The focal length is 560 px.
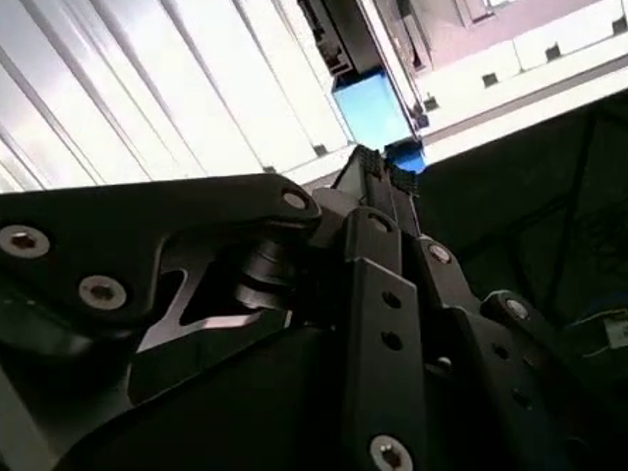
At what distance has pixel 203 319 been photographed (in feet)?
0.34

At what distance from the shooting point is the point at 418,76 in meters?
0.34

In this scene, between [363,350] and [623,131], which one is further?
[623,131]

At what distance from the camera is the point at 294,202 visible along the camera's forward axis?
0.378ft

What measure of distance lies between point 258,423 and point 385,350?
0.071 ft

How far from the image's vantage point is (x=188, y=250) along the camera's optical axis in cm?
9.5

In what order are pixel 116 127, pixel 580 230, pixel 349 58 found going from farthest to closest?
1. pixel 580 230
2. pixel 116 127
3. pixel 349 58

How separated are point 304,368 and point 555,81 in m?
0.32

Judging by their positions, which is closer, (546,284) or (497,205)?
(497,205)

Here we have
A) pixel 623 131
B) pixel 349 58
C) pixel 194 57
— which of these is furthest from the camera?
pixel 623 131

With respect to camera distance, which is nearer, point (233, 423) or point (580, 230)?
point (233, 423)

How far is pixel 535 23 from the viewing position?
314 millimetres

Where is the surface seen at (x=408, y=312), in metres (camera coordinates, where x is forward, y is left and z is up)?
(0.095, -0.016, -0.013)

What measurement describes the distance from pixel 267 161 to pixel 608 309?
4.470 feet

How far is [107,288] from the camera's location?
0.243ft

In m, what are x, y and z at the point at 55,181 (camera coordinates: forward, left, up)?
(0.417, 0.189, 0.040)

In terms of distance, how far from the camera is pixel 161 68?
36.1 centimetres

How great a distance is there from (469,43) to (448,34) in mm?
14

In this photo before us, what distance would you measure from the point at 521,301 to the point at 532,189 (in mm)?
1252

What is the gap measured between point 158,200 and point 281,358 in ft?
0.11

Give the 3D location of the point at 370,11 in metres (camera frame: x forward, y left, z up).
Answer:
(0.186, -0.019, 0.075)

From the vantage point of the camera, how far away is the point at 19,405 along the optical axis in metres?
0.07

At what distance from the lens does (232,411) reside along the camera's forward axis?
2.80 inches
